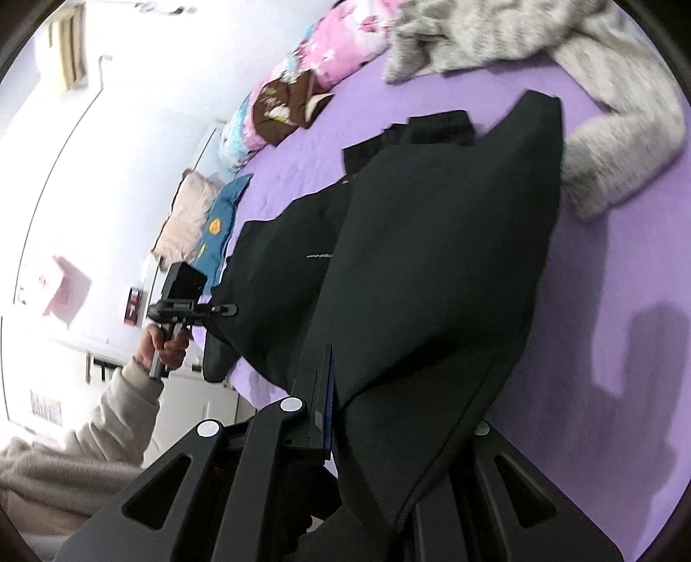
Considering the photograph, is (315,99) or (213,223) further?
(213,223)

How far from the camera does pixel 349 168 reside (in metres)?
0.41

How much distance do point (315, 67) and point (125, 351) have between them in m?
1.82

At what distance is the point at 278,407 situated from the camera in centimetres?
8.1

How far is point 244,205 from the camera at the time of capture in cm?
114.7

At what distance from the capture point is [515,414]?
170 millimetres

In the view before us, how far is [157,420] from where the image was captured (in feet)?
4.34

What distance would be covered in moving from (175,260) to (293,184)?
40.05 inches

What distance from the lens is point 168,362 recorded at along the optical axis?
366mm

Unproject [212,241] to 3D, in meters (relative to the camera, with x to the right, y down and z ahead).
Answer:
(-0.637, -0.238, 1.209)

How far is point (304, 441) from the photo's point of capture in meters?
0.07

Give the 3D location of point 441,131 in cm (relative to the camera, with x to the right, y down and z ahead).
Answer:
(12.9, -20.1, 27.9)

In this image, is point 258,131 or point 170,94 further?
point 170,94

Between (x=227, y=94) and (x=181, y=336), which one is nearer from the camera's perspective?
(x=181, y=336)

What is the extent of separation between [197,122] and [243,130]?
779 mm

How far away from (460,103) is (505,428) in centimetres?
41.7

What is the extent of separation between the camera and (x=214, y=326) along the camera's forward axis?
41.5 cm
